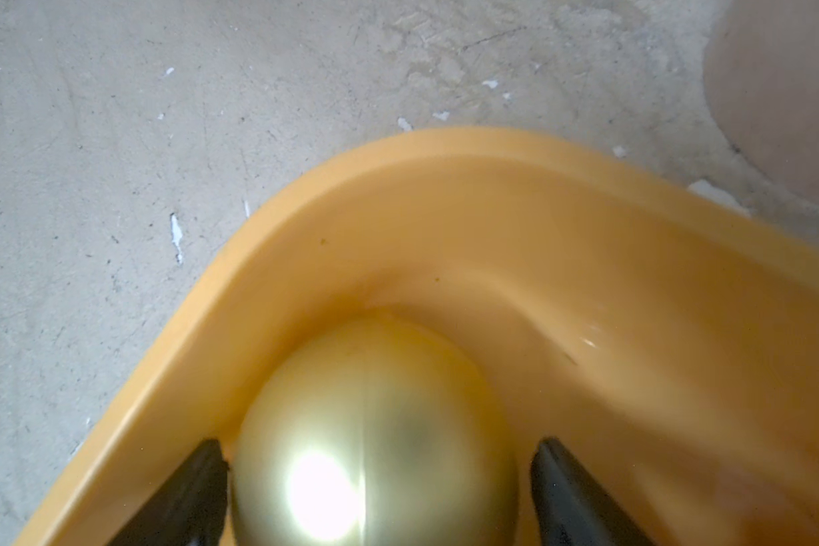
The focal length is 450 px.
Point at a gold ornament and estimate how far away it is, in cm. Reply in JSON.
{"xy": [374, 503], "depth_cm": 7.4}
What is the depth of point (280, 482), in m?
0.078
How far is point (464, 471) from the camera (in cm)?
7.8
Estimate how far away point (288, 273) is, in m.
0.089
